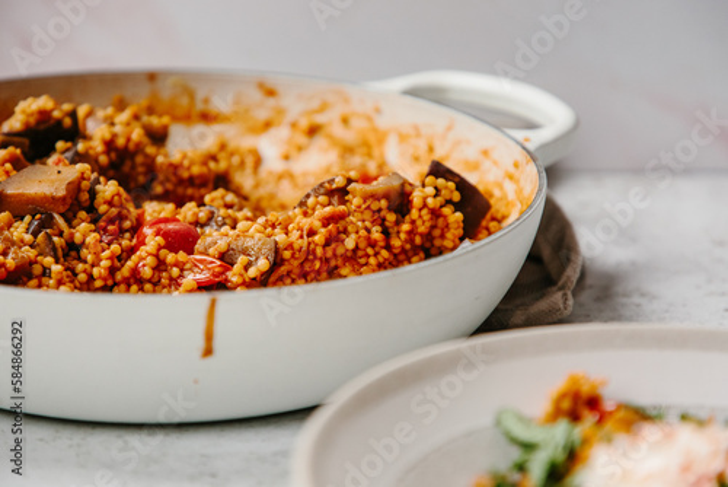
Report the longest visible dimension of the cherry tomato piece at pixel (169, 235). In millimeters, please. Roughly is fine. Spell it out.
Twenty-six millimetres.
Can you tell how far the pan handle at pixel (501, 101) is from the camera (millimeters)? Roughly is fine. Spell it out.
Six hundred sixty-one millimetres.
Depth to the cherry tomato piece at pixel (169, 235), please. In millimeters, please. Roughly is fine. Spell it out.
Five hundred sixty-four millimetres.
